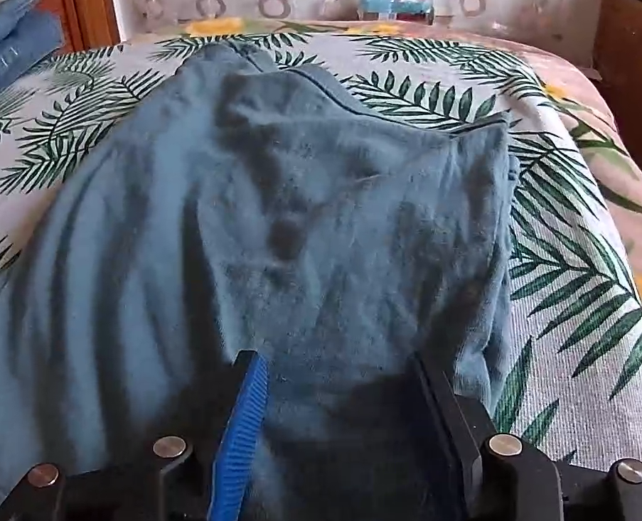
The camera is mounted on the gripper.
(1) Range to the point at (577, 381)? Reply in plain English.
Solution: I'd estimate 0.120 m.
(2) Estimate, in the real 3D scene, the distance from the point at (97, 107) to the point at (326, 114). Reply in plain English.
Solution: Estimated: 0.192 m.
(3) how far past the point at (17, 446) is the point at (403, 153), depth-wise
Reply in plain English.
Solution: Something like 0.078 m.
